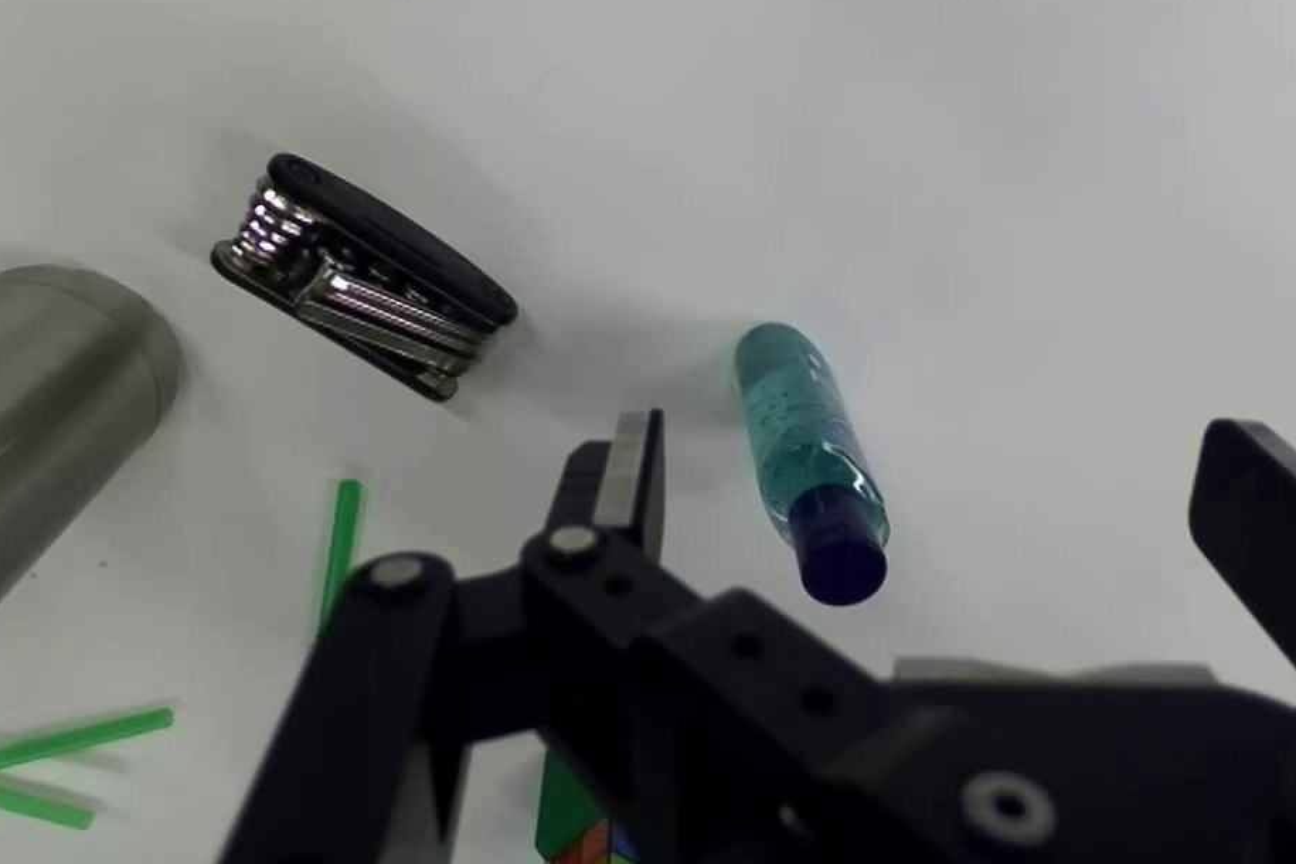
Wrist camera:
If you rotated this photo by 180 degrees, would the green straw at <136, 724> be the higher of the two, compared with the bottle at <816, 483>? yes
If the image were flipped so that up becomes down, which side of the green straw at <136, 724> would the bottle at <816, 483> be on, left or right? right
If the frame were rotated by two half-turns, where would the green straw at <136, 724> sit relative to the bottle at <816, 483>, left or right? left
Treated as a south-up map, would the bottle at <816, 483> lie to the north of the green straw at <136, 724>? no
